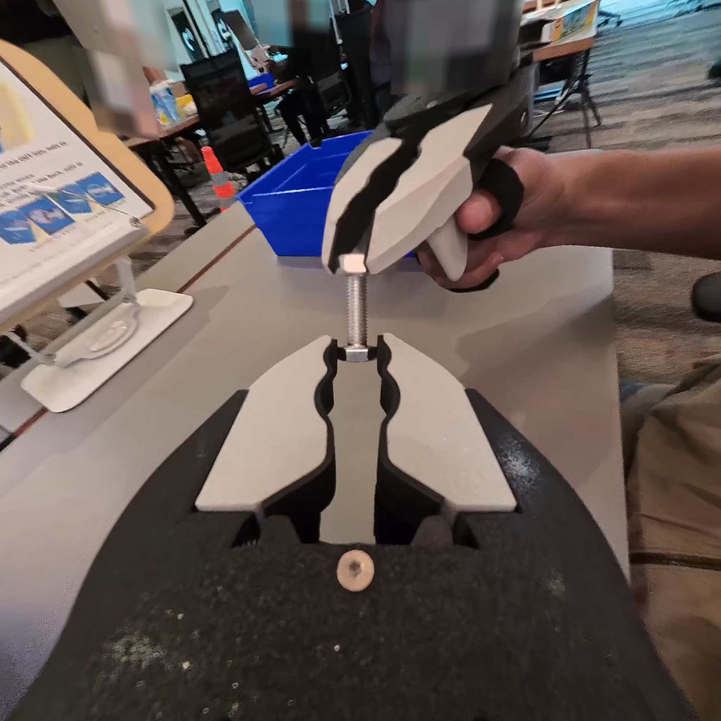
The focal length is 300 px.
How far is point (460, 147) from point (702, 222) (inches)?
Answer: That's roughly 9.1 inches.
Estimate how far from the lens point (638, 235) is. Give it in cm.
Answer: I'd estimate 23.3 centimeters.
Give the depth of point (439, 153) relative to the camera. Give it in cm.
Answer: Point (439, 153) sits about 12.4 centimeters away.
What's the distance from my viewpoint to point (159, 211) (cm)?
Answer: Approximately 39.6 centimeters.
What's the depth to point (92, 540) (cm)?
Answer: About 25.0 centimeters from the camera.
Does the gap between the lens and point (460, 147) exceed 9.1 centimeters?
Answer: Yes.
